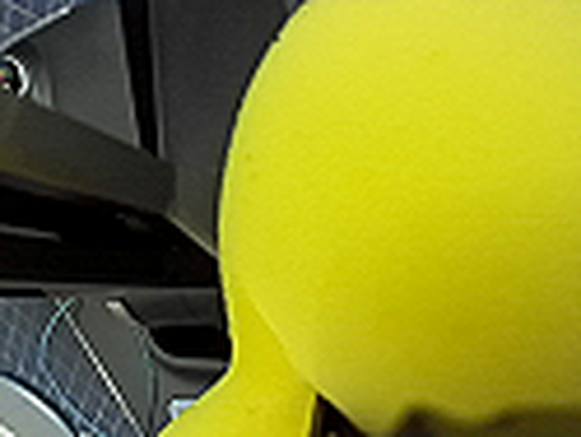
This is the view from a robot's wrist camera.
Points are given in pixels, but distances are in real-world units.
Operator: Tell me the distance between pixel (267,30) and pixel (99,30).
Robot: 196 mm
Operator: Could you estimate how far pixel (58,99) is from the camera?
Robot: 483 mm
Operator: For this image, determine the depth of pixel (216,118).
Robot: 440 mm
Operator: In this picture, how far from the camera is pixel (132,109)?
Robot: 447 mm
Operator: From this vantage point, how far off is pixel (267,30)?
Robot: 414 mm
Operator: Tell me the distance from the camera to pixel (99,30).
Robot: 456 mm
Operator: From pixel (132,109), how far is pixel (58,99)?
Robot: 111 mm
